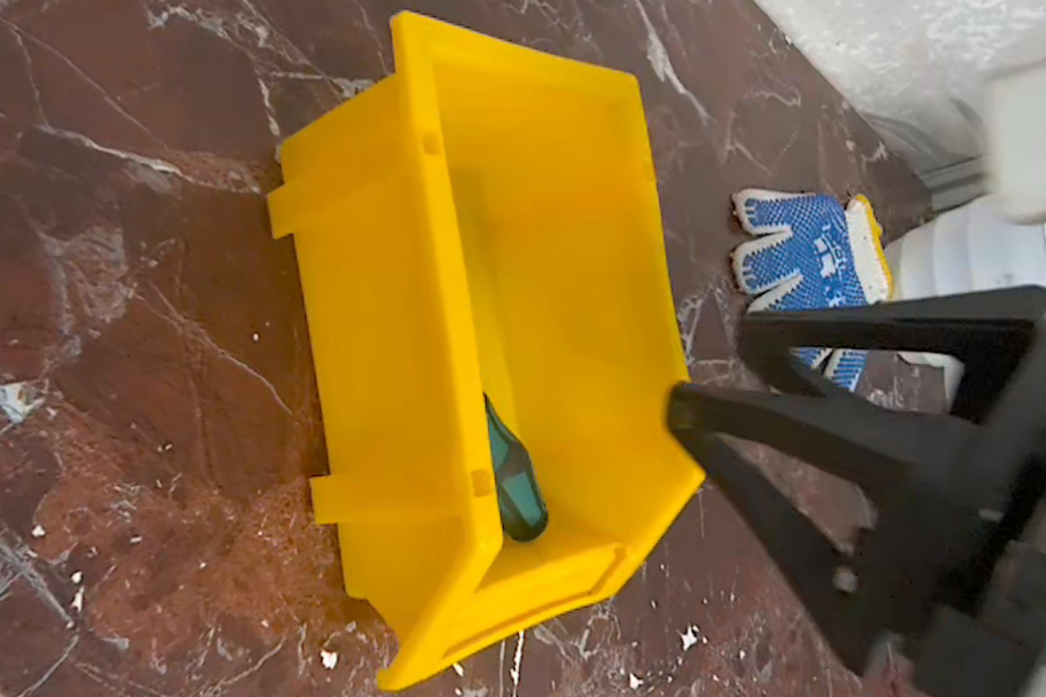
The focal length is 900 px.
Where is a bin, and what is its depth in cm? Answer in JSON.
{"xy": [415, 182], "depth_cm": 24.8}
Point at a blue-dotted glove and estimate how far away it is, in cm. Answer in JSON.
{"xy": [808, 261], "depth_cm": 59.2}
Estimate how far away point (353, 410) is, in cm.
28.6
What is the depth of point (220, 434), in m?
0.277
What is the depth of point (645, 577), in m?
0.423
